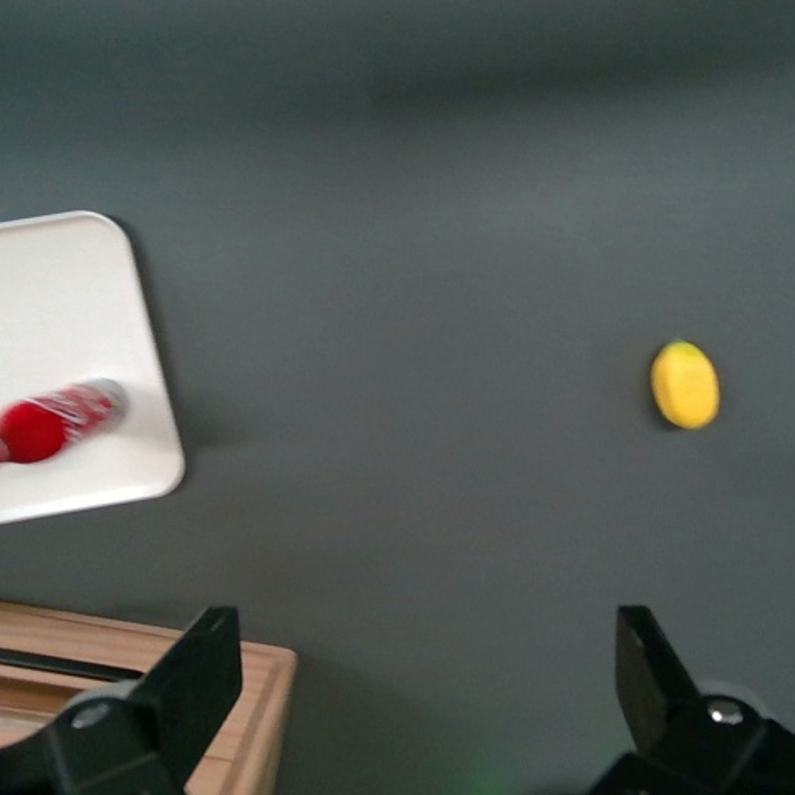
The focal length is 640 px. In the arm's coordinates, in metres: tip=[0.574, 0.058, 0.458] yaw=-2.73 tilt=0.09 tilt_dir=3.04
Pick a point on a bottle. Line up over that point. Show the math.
Bottle: at (32, 429)
Going straight down, the gripper lands at: (416, 373)
Error right in the picture ≈ -0.274 m
Error up in the picture ≈ -0.012 m
Picture right, in the arm's axes = (cos(yaw), sin(yaw)) = (cos(-2.73), sin(-2.73)) = (-0.916, -0.400)
Picture up, in the arm's axes = (-sin(yaw), cos(yaw)) = (0.400, -0.916)
Move = error right × picture right + error up × picture up = -0.274 × (-0.916, -0.400) + (-0.012) × (0.400, -0.916) = (0.246, 0.121) m
Goal = tip + move = (0.574, 0.058) + (0.246, 0.121) = (0.820, 0.179) m
Distance to move = √(0.246² + 0.121²) = 0.274 m
Lined up already (within 0.02 m)? 0.274 ≥ 0.02, so no
